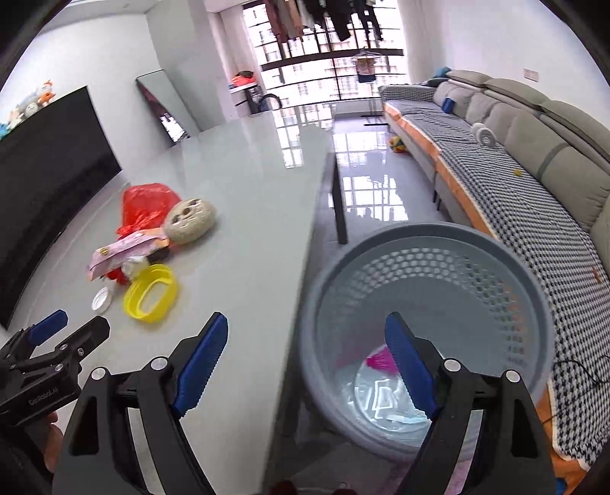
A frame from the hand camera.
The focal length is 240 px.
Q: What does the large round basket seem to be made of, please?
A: The basket seems to be made of plastic.
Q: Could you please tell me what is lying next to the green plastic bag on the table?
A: The plastic bag on the table is actually red, and a rounded beige object lies next to it.
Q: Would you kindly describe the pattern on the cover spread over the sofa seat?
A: The cover has a small black-and-white checked pattern.
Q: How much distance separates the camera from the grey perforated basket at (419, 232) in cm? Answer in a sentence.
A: The range from the camera to the grey perforated basket at (419, 232) is 26.4 centimeters.
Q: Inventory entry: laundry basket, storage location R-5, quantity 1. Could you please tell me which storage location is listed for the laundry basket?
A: The listed storage location for the laundry basket is R-5.
